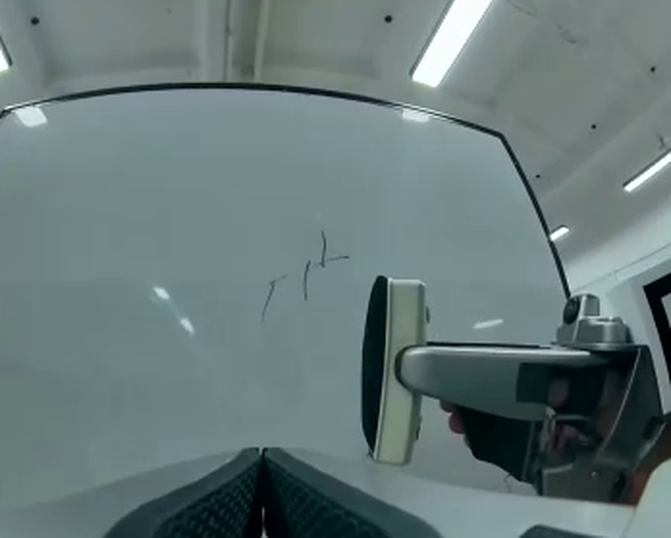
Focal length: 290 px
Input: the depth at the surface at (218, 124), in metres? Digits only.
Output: 0.476
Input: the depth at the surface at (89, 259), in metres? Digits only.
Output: 0.306
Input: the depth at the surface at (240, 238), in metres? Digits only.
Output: 0.390
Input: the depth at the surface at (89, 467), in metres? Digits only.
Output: 0.204
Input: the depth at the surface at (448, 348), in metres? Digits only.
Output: 0.149
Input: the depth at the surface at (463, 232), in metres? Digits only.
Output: 0.531
